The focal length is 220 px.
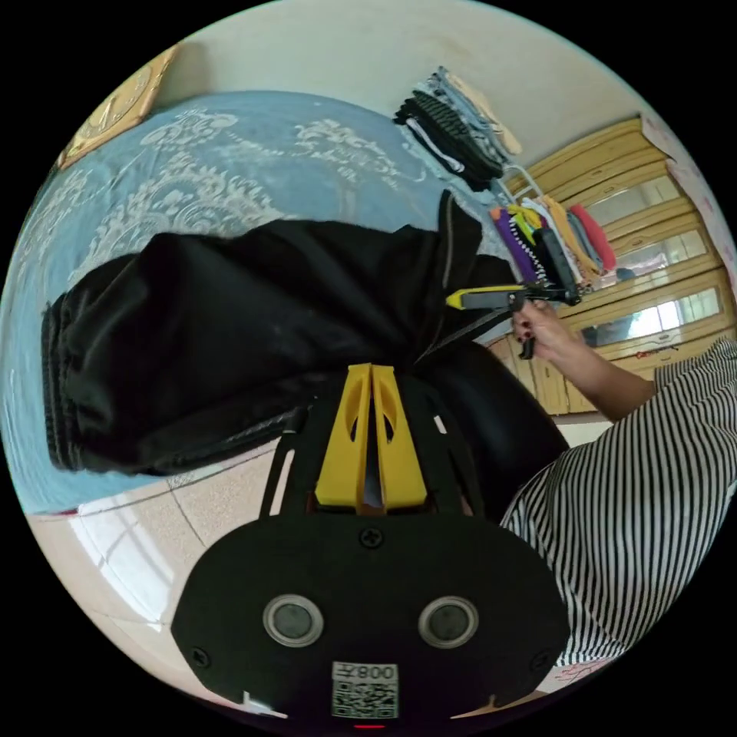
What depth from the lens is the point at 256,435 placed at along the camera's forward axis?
0.242 m

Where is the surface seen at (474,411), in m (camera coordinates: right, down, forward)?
(0.209, 0.073, 0.407)

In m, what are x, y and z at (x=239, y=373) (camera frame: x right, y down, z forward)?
(-0.153, -0.003, 0.224)

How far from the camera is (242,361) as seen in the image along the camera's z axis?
0.735ft

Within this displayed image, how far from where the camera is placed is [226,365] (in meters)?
0.215

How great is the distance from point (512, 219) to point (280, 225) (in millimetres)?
967

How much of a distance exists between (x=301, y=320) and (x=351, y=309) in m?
0.077

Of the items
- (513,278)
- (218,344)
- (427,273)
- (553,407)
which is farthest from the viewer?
(553,407)

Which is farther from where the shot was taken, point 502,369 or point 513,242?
point 513,242

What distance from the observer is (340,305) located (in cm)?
29.0

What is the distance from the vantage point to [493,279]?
1.855 ft

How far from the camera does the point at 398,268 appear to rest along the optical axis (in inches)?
14.14

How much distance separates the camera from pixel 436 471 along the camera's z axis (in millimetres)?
68

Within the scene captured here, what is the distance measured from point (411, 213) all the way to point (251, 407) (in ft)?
1.783

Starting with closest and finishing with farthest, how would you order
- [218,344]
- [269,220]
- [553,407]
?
1. [218,344]
2. [269,220]
3. [553,407]

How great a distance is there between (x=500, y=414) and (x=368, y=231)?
43.4 centimetres

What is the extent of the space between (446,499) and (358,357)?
0.249 meters

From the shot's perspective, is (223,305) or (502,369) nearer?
(223,305)

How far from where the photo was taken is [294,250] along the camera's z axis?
262 mm

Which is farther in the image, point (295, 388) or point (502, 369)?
point (502, 369)

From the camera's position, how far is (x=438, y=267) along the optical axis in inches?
16.15

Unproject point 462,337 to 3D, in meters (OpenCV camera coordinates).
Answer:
(0.191, -0.080, 0.425)

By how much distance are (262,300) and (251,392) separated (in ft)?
0.369
